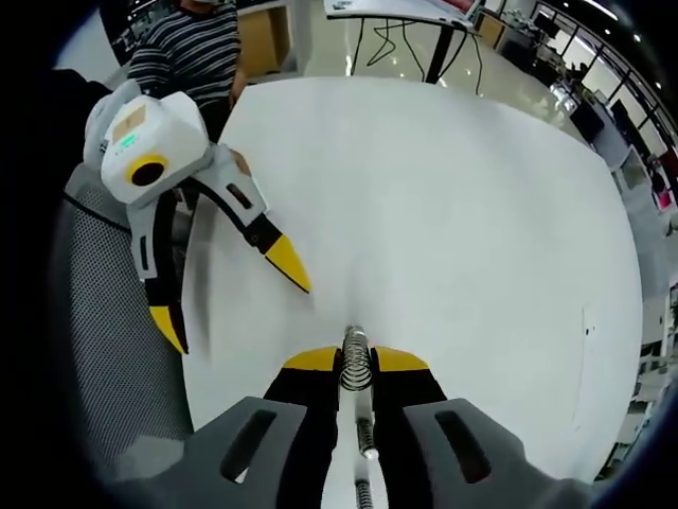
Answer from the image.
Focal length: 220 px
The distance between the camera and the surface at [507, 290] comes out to 211 millimetres.
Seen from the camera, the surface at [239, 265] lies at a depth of 214 millimetres.
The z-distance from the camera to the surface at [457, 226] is 233 millimetres.
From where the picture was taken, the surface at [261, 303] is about 203 millimetres away.
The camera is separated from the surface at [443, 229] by 231 millimetres.
